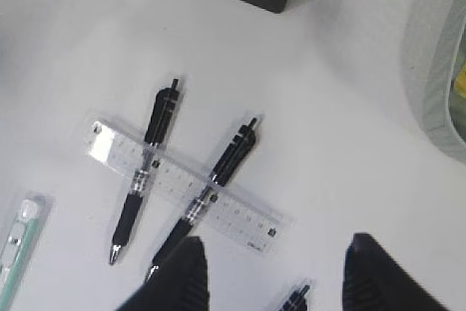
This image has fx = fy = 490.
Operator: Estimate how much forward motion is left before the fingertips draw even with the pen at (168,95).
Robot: 25.4 cm or so.
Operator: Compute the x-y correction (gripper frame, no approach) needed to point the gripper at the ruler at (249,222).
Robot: The gripper should go 1.3 cm to the left and 12.6 cm down.
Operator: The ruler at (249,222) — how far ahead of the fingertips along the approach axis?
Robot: 20.4 cm from the fingertips.
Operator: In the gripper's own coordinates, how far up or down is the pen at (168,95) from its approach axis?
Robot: The TCP, moving up or down in the end effector's frame to center on the pen at (168,95), needs to go 4.5 cm down.
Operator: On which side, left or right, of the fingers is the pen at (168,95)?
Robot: Should be left.
